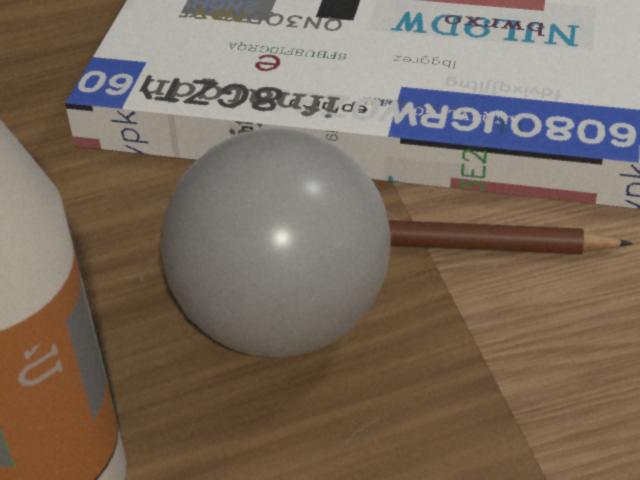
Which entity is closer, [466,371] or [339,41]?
[466,371]

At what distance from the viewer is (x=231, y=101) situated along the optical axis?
418 millimetres

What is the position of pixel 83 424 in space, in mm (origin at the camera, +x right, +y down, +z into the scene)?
(-59, 46, 296)

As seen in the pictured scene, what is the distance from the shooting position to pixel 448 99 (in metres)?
0.414

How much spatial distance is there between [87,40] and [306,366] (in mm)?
199

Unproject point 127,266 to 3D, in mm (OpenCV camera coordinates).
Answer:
(-63, 9, 391)

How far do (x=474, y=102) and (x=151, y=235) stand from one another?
0.120 meters

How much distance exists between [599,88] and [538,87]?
21mm

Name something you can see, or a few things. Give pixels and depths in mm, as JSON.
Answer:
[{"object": "pen", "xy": [499, 237], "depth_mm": 383}]

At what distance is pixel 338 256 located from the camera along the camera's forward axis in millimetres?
320

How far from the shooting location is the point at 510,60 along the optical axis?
42.9 cm

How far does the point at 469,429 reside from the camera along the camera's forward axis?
0.338 metres

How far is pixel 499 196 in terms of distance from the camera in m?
0.408

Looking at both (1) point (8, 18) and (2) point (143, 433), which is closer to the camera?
(2) point (143, 433)

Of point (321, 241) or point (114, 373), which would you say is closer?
point (321, 241)

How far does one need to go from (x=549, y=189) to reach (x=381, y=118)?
0.203 feet

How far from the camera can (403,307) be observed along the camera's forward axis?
373 millimetres

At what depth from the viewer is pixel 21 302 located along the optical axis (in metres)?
0.259
